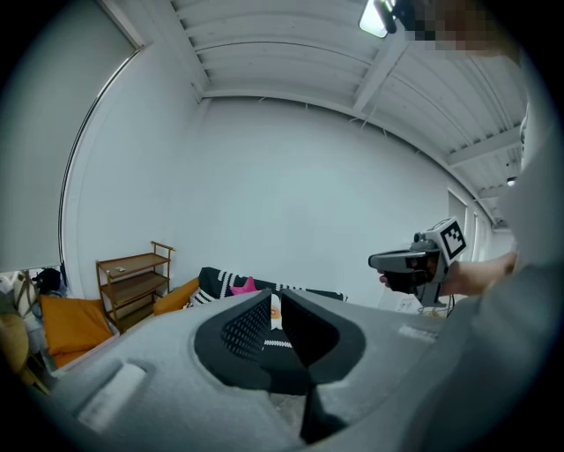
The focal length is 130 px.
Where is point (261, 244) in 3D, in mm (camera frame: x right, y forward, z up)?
(-204, 1323, -197)

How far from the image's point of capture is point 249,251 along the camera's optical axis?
131.6 cm

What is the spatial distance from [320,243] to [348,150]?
118.2 centimetres

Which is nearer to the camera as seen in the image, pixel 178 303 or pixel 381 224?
pixel 178 303

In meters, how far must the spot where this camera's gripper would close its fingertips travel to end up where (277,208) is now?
1.255

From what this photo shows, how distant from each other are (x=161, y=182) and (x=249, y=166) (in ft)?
3.347

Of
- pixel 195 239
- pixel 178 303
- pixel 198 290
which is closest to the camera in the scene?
pixel 178 303

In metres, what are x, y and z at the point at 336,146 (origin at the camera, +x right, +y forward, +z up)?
(0.660, 1.404, 0.948)

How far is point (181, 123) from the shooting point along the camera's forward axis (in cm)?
114.2

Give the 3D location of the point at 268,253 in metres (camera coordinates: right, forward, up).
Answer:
(-0.133, 1.322, -0.296)

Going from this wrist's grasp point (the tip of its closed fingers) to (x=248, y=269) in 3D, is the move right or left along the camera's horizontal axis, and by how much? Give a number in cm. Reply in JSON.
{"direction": "left", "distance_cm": 34.3}

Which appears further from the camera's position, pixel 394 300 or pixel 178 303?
pixel 394 300

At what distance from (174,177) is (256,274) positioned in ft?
4.853

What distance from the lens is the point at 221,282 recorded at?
1210 mm

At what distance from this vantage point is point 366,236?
1374 mm

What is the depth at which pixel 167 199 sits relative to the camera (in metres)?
1.272

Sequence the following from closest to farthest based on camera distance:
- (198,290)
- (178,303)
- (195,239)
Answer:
(178,303), (198,290), (195,239)

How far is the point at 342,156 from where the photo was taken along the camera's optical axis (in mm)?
1402

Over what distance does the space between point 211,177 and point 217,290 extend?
1.196m

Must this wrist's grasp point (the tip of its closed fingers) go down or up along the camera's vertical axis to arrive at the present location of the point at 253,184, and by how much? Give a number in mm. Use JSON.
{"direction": "up", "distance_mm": 469}

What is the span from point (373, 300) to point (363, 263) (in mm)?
538

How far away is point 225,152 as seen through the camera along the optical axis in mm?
1342

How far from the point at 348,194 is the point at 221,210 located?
4.581 feet

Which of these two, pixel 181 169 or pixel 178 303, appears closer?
pixel 178 303

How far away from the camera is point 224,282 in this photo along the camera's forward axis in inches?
47.97

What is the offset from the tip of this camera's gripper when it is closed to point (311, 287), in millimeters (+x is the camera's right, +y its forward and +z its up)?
(311, 1208, -615)

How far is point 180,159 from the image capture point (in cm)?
130.0
